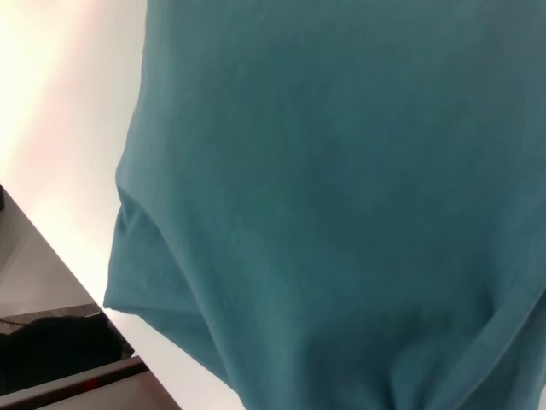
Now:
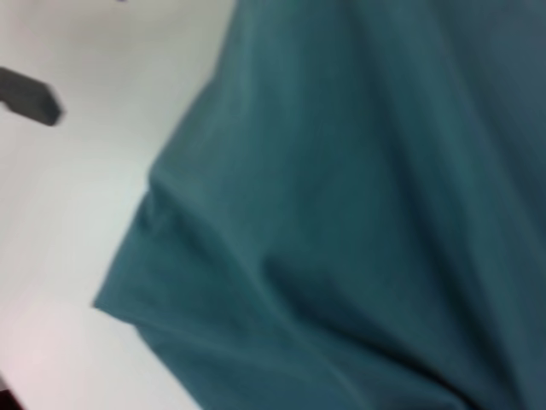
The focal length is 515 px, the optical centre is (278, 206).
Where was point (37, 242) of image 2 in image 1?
[46, 111]
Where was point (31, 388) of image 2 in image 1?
[54, 224]
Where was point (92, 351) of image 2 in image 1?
[93, 188]
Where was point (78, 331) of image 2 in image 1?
[82, 175]
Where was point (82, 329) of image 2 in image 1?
[84, 172]
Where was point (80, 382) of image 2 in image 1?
[88, 213]
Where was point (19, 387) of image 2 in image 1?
[46, 226]
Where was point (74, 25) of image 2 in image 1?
out of view
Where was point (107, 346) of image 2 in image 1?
[103, 182]
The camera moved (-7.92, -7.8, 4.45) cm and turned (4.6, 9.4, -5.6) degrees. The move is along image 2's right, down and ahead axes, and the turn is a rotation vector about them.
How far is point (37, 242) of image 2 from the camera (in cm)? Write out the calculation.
Match in image 1: (46, 111)
Lens distortion: small
Without the rotation = (46, 111) rotated by (-4.6, -9.4, 5.6) degrees = (-51, 118)
Disparity in y = 118 - 242 = -124 px
Pixels from centre = 118 - 206 = -88 px
Depth = (focal length × move down - pixels from centre × move ahead) / disparity = (515 × (-7.8) - (-88) × 4.45) / (-124) = (-4017 - (-391.6)) / (-124) = -3625.4 / (-124) = 29.2 cm
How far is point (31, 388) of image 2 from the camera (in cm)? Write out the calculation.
Match in image 1: (54, 224)
Lens distortion: small
Without the rotation = (54, 224) rotated by (-4.6, -9.4, 5.6) degrees = (-59, 241)
Disparity in y = 241 - 388 = -147 px
Pixels from centre = 241 - 206 = 35 px
Depth = (focal length × move down - pixels from centre × move ahead) / disparity = (515 × (-7.8) - 35 × 4.45) / (-147) = (-4017 - 155.75) / (-147) = -4172.75 / (-147) = 28.4 cm
